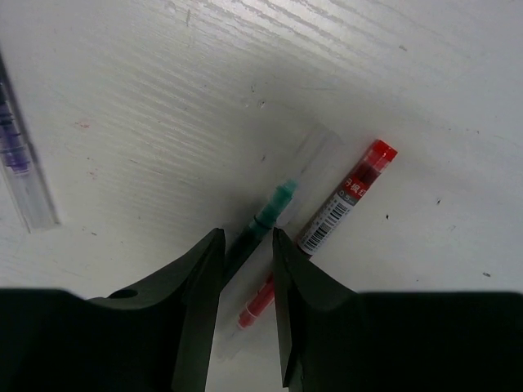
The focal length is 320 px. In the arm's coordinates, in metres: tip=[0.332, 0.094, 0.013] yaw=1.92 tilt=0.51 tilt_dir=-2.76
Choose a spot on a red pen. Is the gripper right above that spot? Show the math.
Red pen: pixel (380, 154)
Going straight down, the gripper lands at: (248, 235)
Gap right in the image ≈ 0.055 m
Gap up in the image ≈ 0.041 m
Image right, in the arm's axes = (cos(yaw), sin(yaw)) = (cos(1.92), sin(1.92)) = (-0.342, 0.940)
Image up, in the arm's axes = (-sin(yaw), cos(yaw)) = (-0.940, -0.342)
Move = gap right × image right + gap up × image up = 0.055 × (-0.342, 0.940) + 0.041 × (-0.940, -0.342) = (-0.057, 0.038) m
Goal = tip + move = (0.332, 0.094) + (-0.057, 0.038) = (0.275, 0.132) m
Distance to move = √((-0.057)² + 0.038²) = 0.069 m
Lined up (within 0.02 m)? 0.069 ≥ 0.02, so no
